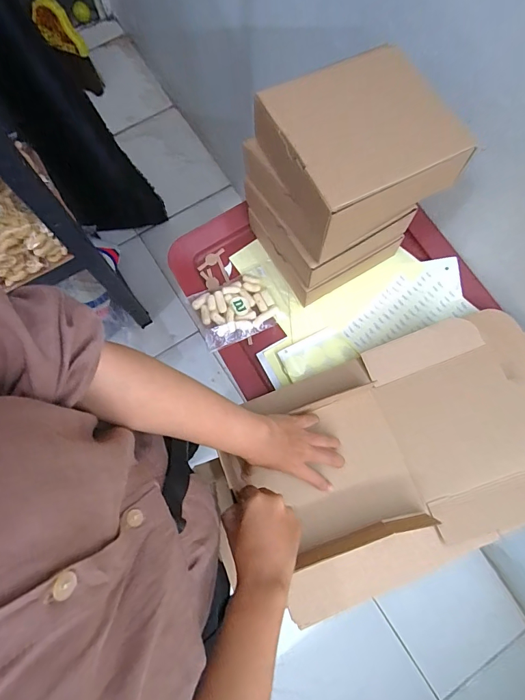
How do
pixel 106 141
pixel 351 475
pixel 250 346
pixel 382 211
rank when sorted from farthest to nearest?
pixel 106 141
pixel 250 346
pixel 351 475
pixel 382 211

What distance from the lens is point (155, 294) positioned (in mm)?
1385

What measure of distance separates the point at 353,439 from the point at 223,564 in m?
0.231

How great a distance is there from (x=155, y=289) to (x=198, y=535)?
116.2 cm

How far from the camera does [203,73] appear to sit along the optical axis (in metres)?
1.360

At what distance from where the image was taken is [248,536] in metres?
0.371

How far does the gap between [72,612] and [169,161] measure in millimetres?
1673

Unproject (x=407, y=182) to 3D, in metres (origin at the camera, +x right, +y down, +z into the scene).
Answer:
(0.137, -0.159, 0.369)

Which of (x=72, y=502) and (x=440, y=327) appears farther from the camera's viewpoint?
(x=440, y=327)

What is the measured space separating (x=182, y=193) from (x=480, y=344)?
1359 millimetres

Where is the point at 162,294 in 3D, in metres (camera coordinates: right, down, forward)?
(-0.356, -0.198, 1.385)

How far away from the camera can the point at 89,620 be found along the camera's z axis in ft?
0.578

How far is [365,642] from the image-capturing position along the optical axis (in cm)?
114.1

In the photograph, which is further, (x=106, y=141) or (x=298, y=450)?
(x=106, y=141)

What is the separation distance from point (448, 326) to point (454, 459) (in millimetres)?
167

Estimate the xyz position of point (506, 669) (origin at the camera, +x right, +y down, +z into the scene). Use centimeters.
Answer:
(69.9, 91.7, 111.7)

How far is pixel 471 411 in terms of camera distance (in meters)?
0.489

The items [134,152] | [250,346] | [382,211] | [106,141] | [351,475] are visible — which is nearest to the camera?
[382,211]

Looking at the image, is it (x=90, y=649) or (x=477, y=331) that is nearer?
(x=90, y=649)

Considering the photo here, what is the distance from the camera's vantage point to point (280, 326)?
568 mm

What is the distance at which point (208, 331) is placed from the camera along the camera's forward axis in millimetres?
538

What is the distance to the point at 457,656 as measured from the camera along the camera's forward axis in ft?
3.675

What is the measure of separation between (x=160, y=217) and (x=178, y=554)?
1288 mm
